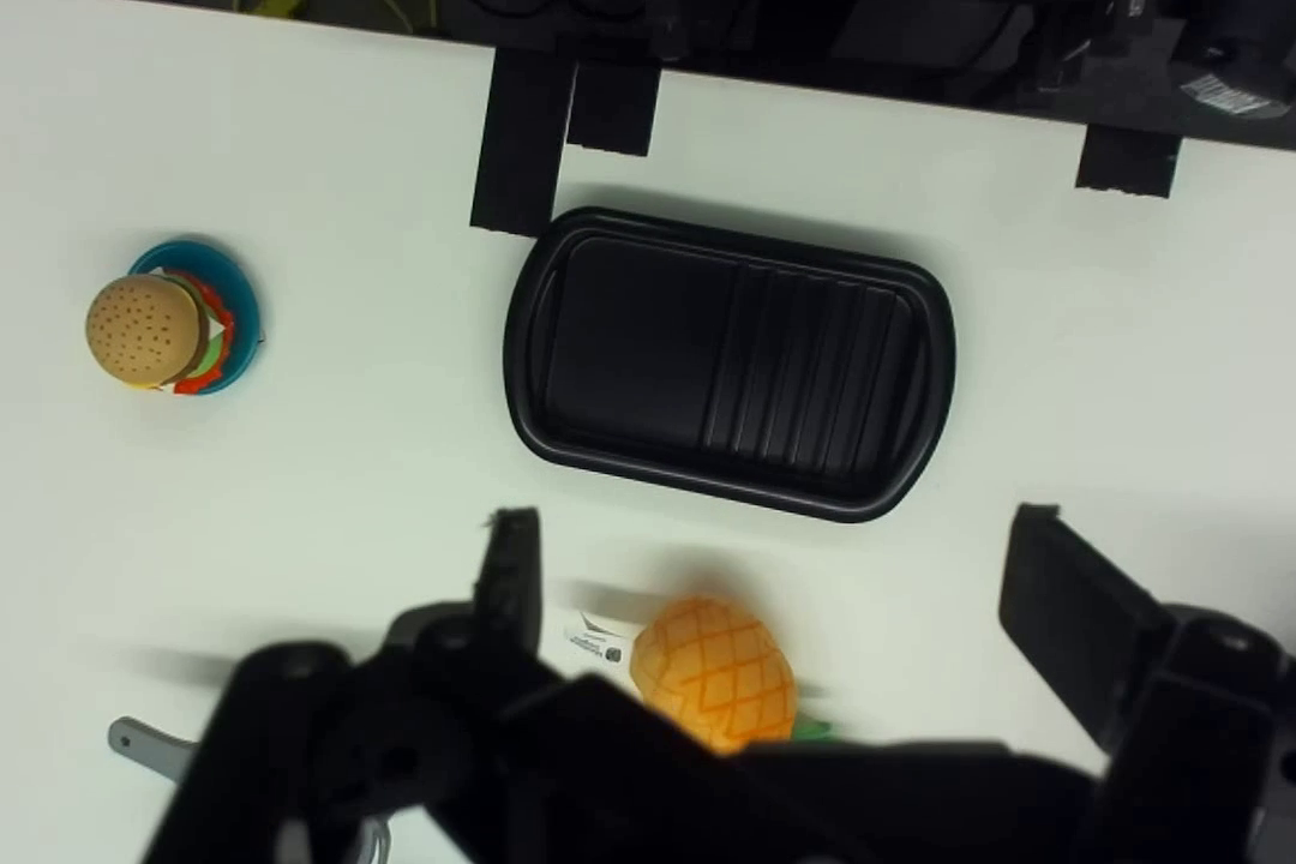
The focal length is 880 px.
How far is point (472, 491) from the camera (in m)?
0.577
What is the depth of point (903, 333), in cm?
51.2
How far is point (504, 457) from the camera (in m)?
0.570
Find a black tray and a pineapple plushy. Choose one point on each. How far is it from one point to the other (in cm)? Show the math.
Black tray: pixel (731, 358), depth ≈ 53.2 cm
Pineapple plushy: pixel (709, 667), depth ≈ 49.3 cm
Offset in the image plane ≈ 17.8 cm
Depth offset = 53.2 - 49.3 = 3.9 cm
Total distance = √(offset in the image plane² + depth offset²) = √(17.8² + 3.9²) = 18.2 cm
